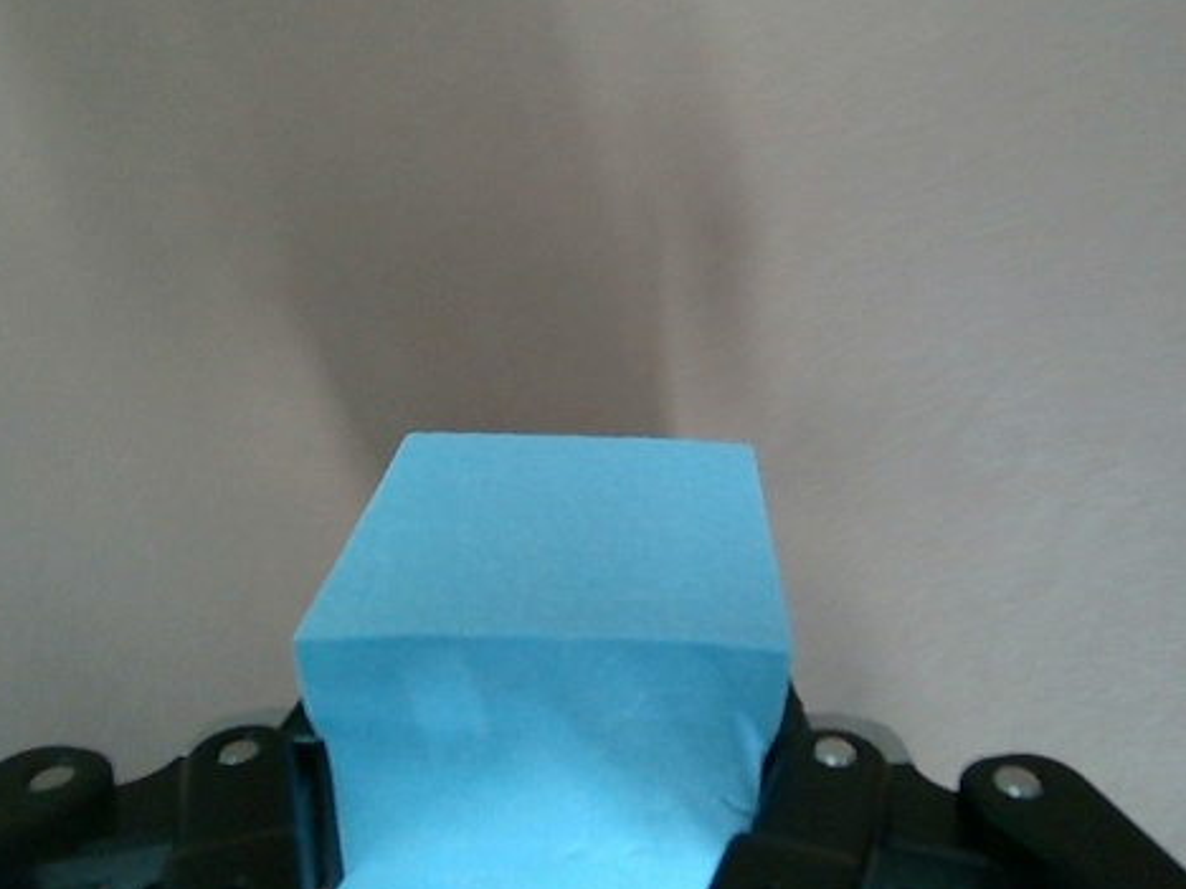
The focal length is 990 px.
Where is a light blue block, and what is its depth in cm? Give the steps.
Location: (548, 639)
Edges: (302, 680), (786, 680)
Apparent size = 786 - 302 = 484 px
Real size ~ 5.8 cm
Distance from the camera = focal length * real size / apparent size = 990 * 5.8 / 484 = 11.9 cm
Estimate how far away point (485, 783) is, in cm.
12.1
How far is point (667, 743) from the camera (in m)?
0.117
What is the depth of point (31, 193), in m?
0.216
